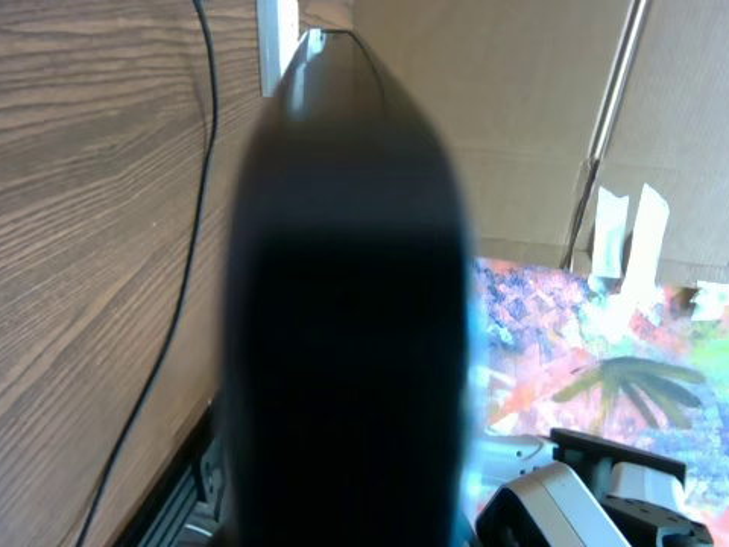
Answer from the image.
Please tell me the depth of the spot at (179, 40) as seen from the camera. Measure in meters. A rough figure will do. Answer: 0.37
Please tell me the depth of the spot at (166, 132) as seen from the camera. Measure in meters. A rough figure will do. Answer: 0.37
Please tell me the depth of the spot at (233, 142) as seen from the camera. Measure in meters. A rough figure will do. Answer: 0.47
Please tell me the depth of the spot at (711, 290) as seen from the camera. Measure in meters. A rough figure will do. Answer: 0.93
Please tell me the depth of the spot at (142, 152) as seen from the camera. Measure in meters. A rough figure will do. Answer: 0.34
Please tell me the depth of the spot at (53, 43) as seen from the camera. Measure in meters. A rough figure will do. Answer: 0.26
